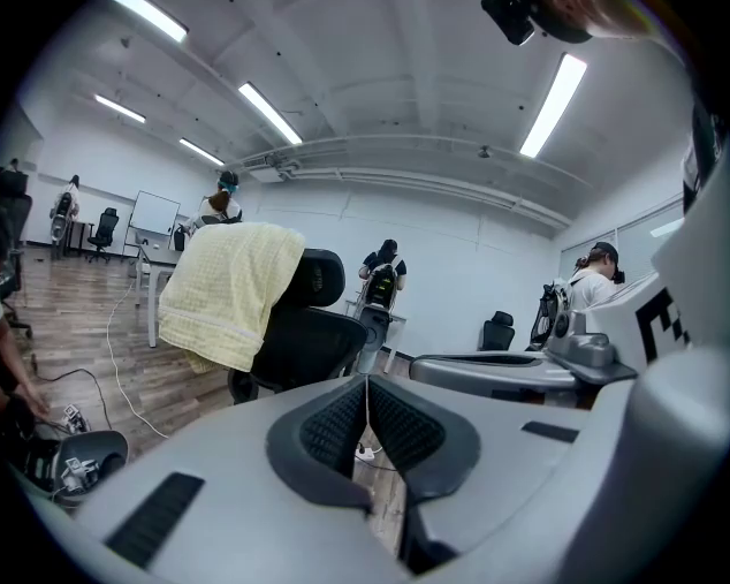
Q: In this photo, does the point at column 313, row 195 lie less than 7 m from the point the shot was taken from?
A: yep
Q: what depth is the chair located at column 306, row 338 at
A: 0.40 m
Q: Say which is nearer to the lens: the point at column 424, row 283 or the yellow garment located at column 226, row 290.
A: the yellow garment located at column 226, row 290
Q: i need the depth for the point at column 476, row 344
A: 2.29 m
Q: Can you tell how far the point at column 432, row 194 is from the camera?
A: 2.63 m
Q: What is the distance between the chair located at column 306, row 338 and the yellow garment located at column 226, row 290, measured point to point?
A: 0.27 m
Q: Measure the point at column 424, row 283 to the point at column 313, row 195, straight line.
A: 2.88 m
Q: How far off is the point at column 456, row 336 from whoever took this picture?
A: 2.39 m
